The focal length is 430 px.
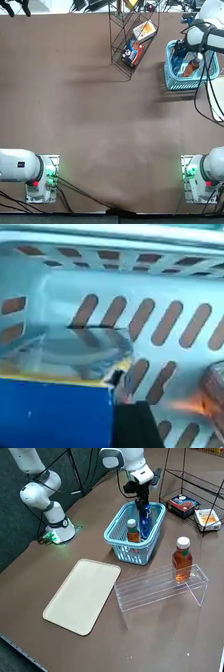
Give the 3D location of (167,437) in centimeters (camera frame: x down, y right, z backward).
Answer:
(7.8, 4.2, -35.0)

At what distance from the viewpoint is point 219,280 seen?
328mm

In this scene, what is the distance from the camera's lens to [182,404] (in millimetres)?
346

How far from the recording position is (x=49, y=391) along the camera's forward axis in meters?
0.12

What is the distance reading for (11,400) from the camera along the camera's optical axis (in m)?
0.12

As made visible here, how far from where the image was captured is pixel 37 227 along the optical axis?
158 mm

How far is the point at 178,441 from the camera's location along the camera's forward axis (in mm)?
351

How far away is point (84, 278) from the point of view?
329 millimetres

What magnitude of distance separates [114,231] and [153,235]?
1.5 centimetres

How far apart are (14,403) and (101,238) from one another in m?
0.07

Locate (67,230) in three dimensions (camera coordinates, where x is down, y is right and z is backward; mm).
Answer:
(-40, -17, -158)

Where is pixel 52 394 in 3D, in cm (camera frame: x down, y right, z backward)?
(1.6, -1.7, -12.3)

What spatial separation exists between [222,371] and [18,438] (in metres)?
0.21

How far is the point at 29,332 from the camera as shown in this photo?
326mm

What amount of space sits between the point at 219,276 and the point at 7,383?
212 mm

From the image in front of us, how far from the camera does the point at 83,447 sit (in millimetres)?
127
